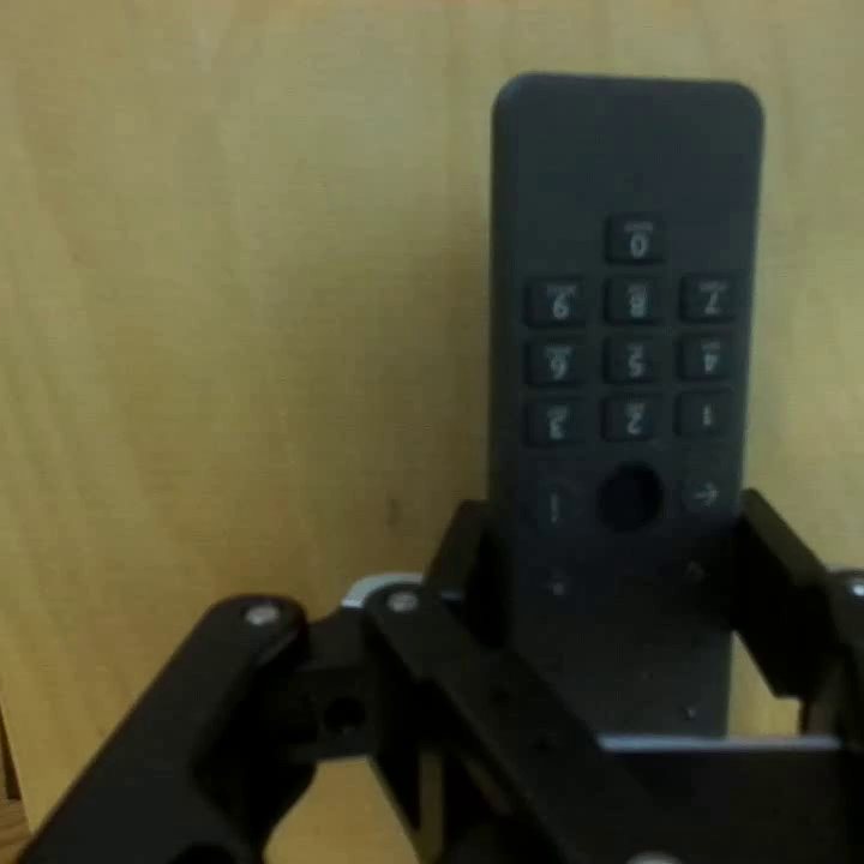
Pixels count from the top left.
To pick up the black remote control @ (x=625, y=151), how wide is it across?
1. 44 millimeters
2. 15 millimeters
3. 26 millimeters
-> 1. 44 millimeters
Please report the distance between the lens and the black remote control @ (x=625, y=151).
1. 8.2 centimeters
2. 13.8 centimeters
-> 2. 13.8 centimeters
